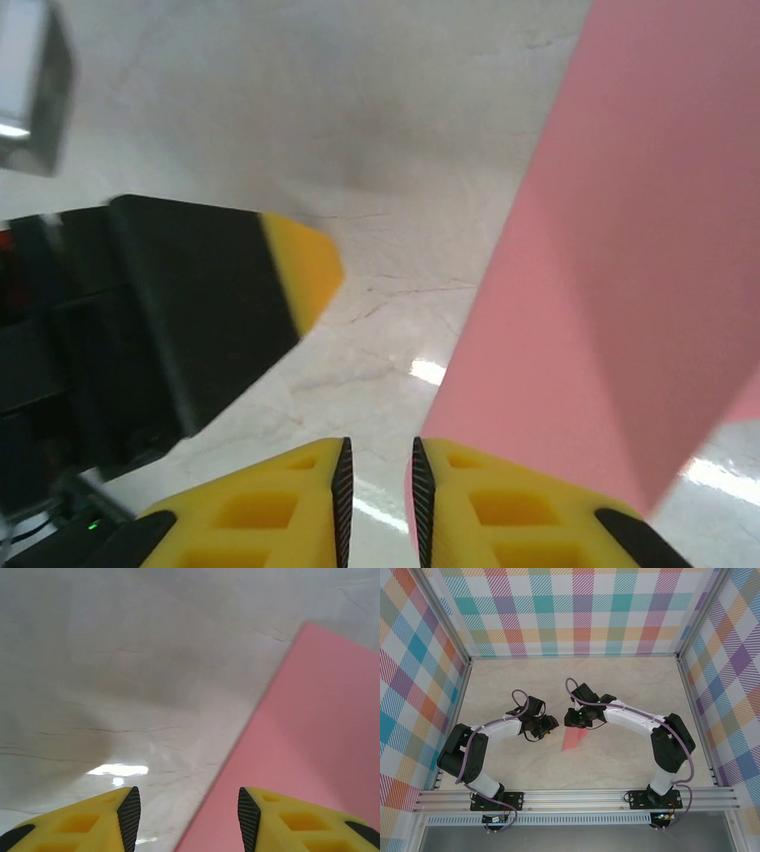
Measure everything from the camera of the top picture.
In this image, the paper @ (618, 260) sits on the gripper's right.
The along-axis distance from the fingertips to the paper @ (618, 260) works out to 7.3 centimeters.
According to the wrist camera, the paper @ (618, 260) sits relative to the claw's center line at 1.2 centimeters up.
